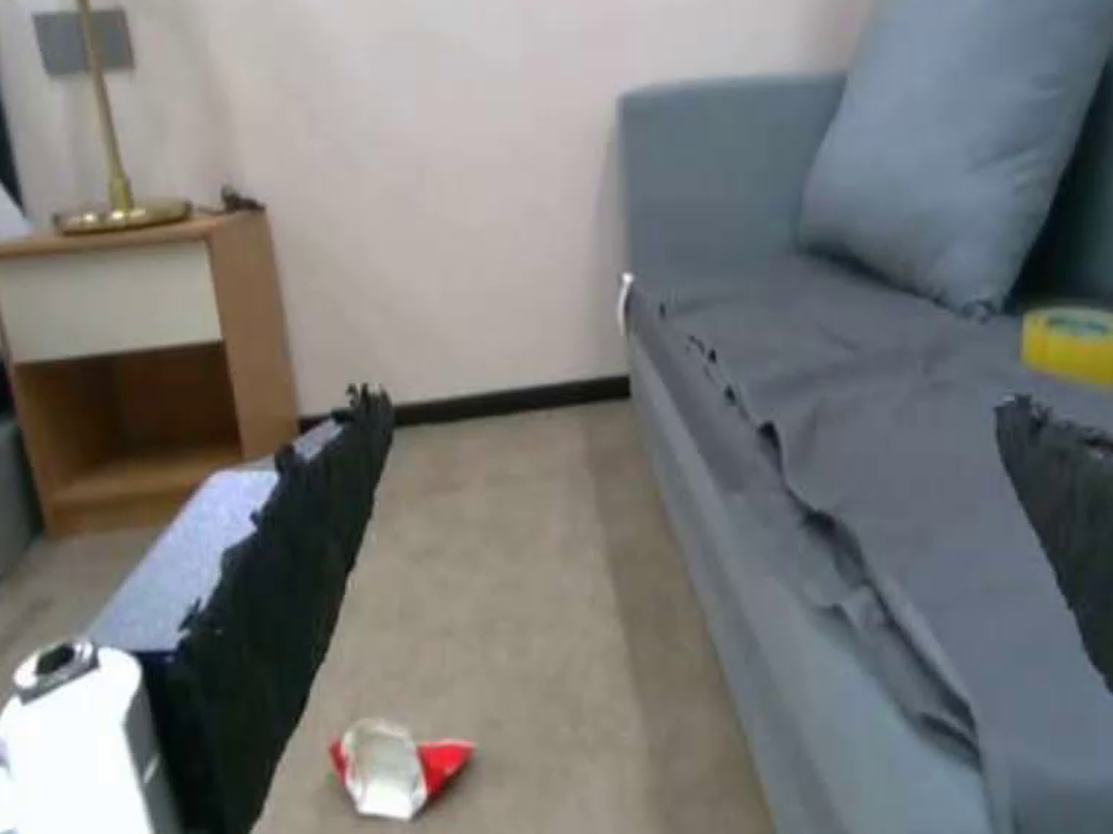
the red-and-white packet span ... 14cm
